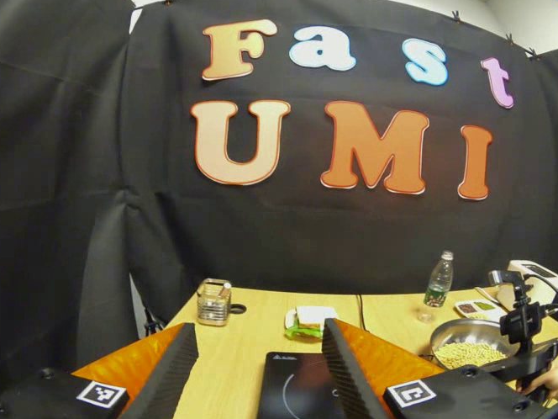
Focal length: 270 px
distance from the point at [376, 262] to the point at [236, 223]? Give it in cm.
~50.8 cm
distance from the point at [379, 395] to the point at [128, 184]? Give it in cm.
~100.3 cm
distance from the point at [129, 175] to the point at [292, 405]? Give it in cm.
~92.9 cm
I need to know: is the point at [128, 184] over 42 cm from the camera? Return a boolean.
True
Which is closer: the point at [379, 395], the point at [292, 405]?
The point at [379, 395]
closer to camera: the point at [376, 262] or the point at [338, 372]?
The point at [338, 372]
